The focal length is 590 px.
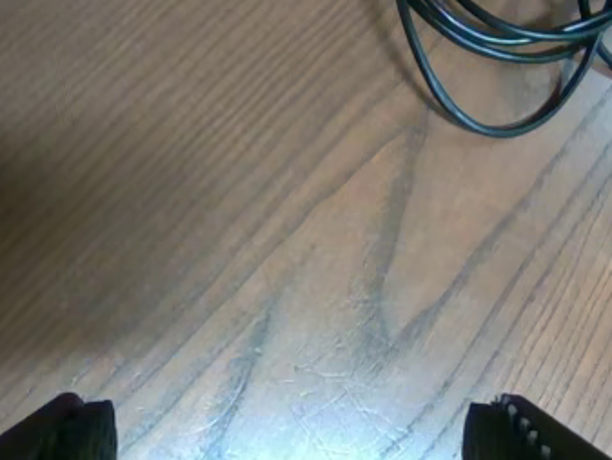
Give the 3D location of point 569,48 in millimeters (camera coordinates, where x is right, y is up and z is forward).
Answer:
(131, 91, 294)

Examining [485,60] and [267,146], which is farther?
[485,60]

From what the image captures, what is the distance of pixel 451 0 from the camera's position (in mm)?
278

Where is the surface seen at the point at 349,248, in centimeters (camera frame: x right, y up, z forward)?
(1.7, -0.7, 23.9)

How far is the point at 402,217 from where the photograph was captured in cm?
25.0

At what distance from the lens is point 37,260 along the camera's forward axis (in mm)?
198

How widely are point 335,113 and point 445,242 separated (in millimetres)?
73

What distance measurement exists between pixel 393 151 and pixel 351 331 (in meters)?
0.079

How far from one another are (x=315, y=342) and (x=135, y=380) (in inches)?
2.66

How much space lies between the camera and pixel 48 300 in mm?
197

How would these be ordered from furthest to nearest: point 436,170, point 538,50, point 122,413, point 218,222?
1. point 538,50
2. point 436,170
3. point 218,222
4. point 122,413

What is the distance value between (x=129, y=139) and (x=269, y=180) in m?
0.055

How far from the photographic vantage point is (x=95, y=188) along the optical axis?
208 mm

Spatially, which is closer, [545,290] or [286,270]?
[286,270]

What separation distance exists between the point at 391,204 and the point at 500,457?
0.162 metres

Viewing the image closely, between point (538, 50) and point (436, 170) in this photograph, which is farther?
point (538, 50)

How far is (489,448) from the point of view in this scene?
9.8cm

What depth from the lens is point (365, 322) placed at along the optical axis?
236 millimetres

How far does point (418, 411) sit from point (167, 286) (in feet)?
0.365

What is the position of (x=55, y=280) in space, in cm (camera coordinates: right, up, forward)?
(-8.5, -1.7, 19.9)

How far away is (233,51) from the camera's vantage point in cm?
23.5

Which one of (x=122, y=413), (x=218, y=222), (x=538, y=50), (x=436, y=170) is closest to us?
(x=122, y=413)

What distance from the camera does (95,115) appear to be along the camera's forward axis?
0.212 metres
